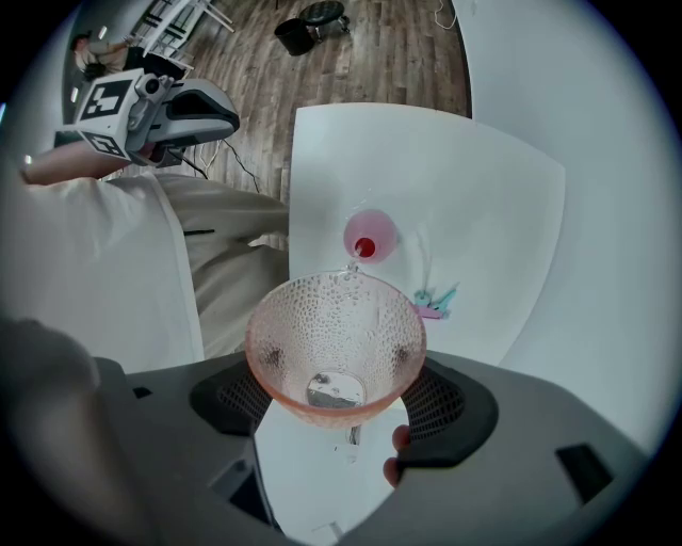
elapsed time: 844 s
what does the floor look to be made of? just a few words wood or wood-look planks
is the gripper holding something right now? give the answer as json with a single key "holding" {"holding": true}
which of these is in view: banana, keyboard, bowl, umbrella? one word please bowl
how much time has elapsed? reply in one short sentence 844 seconds have elapsed.
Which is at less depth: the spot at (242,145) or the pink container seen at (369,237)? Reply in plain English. The pink container seen at (369,237) is closer to the camera.
